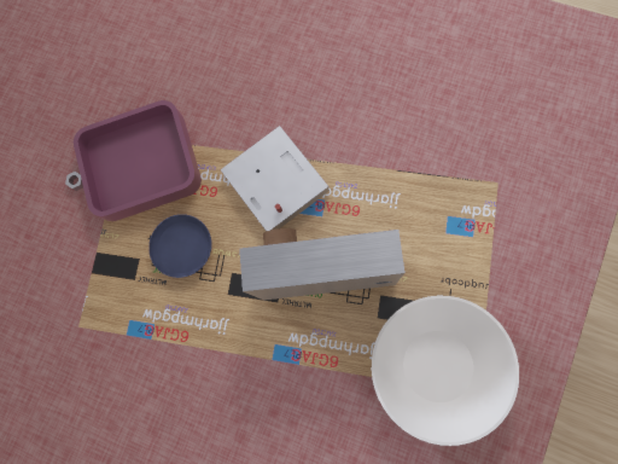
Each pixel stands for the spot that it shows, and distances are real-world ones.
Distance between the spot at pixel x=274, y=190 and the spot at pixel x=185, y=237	161mm
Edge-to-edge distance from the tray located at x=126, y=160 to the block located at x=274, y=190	38mm
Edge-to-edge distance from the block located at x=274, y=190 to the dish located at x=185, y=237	70mm
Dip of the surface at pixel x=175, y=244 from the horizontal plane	0 deg
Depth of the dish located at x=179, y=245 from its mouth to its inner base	14mm
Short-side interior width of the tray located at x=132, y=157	140mm
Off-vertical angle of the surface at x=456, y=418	41 deg
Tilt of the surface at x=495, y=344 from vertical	40 deg
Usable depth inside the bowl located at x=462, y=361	51mm
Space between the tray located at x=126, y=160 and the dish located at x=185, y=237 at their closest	29mm
